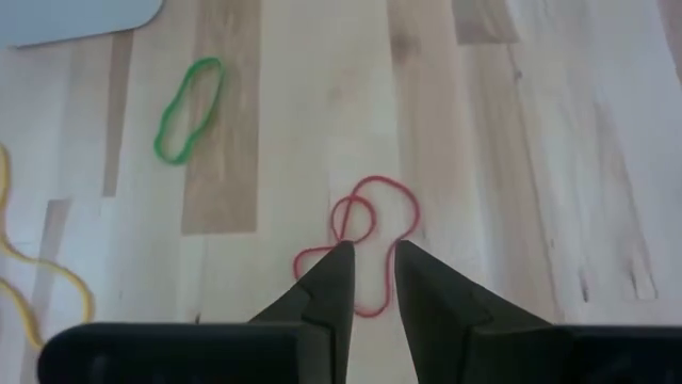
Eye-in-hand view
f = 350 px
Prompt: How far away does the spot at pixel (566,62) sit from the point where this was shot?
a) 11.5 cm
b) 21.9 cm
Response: b)

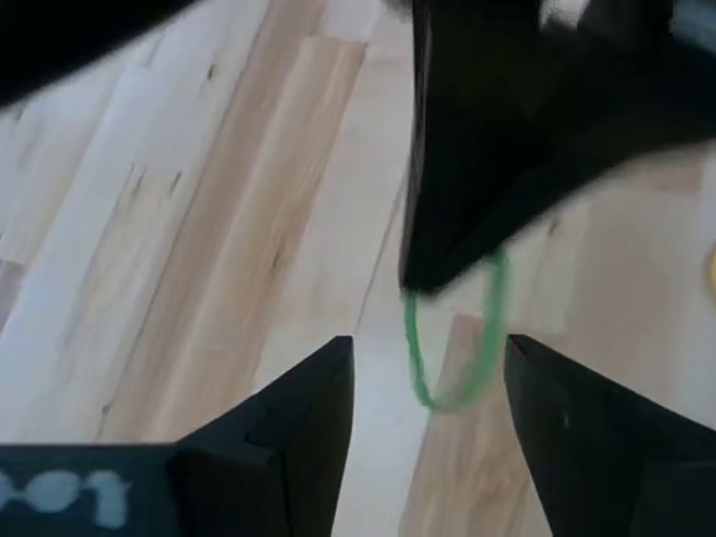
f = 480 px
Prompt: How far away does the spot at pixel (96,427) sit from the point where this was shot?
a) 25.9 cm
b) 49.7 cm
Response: a)

